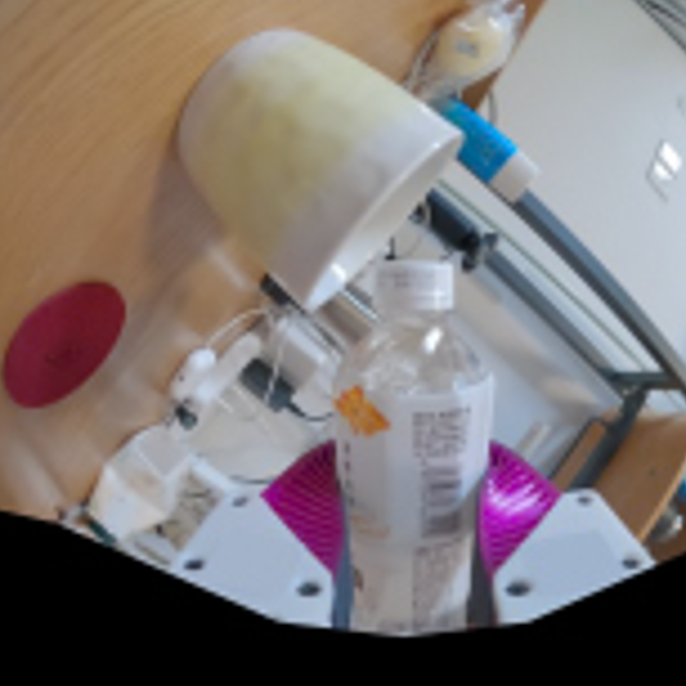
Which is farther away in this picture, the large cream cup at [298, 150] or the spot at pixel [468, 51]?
spot at pixel [468, 51]
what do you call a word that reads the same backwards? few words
A palindrome
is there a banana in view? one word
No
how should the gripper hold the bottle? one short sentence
Grip it gently around the middle, since the thin plastic could crumple if squeezed too hard.
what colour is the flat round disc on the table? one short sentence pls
The disc is dark red.
